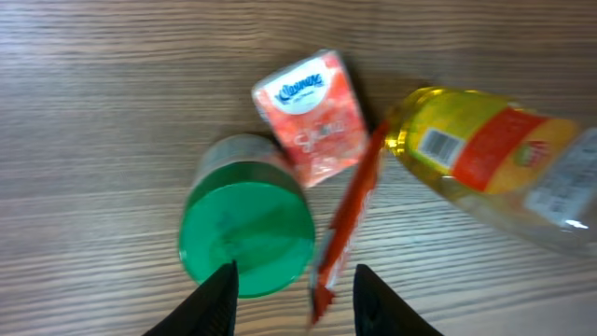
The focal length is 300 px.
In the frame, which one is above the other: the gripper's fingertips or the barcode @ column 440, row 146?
the barcode @ column 440, row 146

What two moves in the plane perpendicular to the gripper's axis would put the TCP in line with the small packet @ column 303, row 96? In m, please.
right by 0.004 / up by 0.035

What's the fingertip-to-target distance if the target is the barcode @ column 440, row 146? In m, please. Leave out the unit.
0.120

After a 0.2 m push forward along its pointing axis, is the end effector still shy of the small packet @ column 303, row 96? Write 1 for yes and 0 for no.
0

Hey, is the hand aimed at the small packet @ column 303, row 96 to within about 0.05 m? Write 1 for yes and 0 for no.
1

